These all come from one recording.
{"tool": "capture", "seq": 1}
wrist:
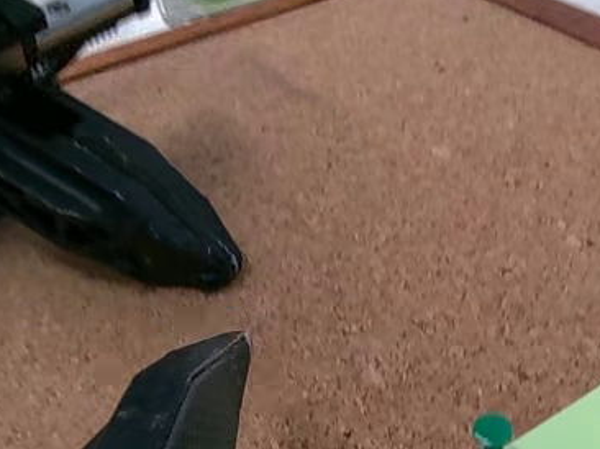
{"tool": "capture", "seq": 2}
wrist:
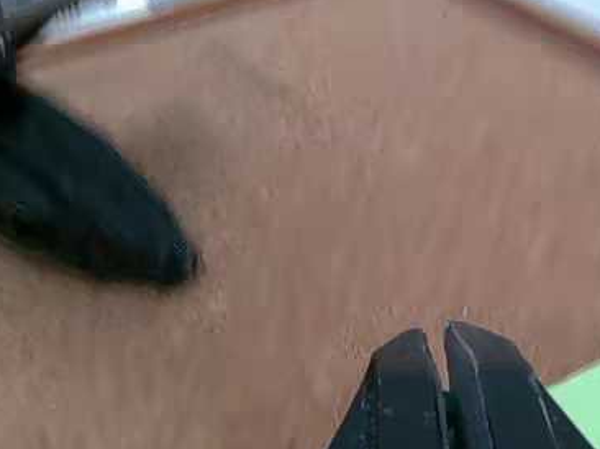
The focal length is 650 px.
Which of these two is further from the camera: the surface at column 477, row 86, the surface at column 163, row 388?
surface at column 477, row 86
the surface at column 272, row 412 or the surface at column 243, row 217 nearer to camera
surface at column 272, row 412
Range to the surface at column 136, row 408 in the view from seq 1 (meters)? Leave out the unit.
0.076
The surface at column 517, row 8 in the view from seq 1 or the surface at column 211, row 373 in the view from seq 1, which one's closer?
surface at column 211, row 373 in the view from seq 1
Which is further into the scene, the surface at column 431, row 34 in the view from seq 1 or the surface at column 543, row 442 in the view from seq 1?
surface at column 431, row 34 in the view from seq 1
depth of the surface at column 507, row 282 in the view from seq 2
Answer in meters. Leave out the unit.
0.148
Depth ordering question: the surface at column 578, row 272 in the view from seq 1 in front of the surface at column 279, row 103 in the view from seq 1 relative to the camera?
Yes
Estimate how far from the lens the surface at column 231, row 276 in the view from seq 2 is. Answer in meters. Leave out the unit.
0.163
